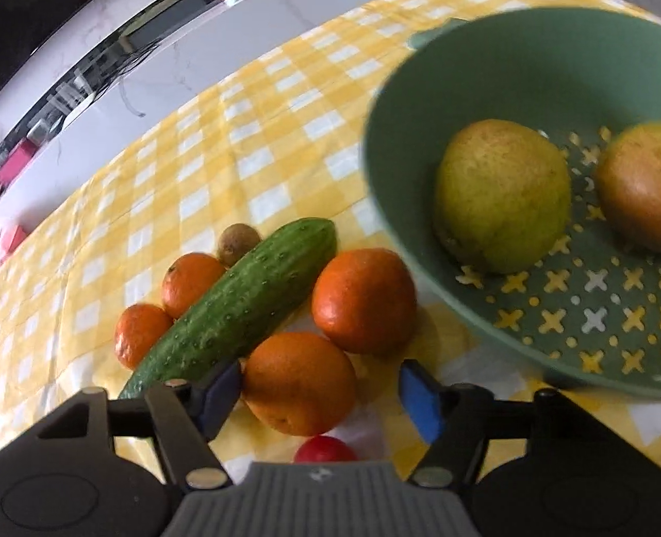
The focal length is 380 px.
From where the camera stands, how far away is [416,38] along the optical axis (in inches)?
12.35

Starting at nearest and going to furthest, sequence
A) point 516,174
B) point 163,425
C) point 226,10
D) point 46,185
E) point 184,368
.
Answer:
1. point 163,425
2. point 516,174
3. point 184,368
4. point 226,10
5. point 46,185

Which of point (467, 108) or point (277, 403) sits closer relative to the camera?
point (277, 403)

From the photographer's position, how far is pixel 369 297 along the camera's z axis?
14.9 centimetres

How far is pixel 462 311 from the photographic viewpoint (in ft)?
0.280

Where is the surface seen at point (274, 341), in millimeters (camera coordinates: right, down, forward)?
(-22, 29, 151)

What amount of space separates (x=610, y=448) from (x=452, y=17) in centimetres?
40.9

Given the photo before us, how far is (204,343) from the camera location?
17.5 cm

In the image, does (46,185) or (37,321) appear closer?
(37,321)

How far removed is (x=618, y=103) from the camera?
0.158 meters

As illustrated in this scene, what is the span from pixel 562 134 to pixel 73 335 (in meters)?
0.394

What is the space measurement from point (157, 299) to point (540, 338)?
24.2cm

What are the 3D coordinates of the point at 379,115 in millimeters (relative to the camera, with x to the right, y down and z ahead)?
(19, -59, 141)

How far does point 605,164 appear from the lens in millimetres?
135

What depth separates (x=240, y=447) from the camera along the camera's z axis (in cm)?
17.3

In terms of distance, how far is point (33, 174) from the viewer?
1.386 metres

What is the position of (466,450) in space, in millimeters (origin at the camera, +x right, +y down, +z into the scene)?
(26, 35, 66)

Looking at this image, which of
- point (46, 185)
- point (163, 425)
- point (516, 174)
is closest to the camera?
point (163, 425)

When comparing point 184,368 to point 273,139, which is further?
point 273,139

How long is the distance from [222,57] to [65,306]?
1.423m

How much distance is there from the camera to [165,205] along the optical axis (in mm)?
323

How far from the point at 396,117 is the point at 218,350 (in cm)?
13.2

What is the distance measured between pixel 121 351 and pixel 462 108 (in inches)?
8.84
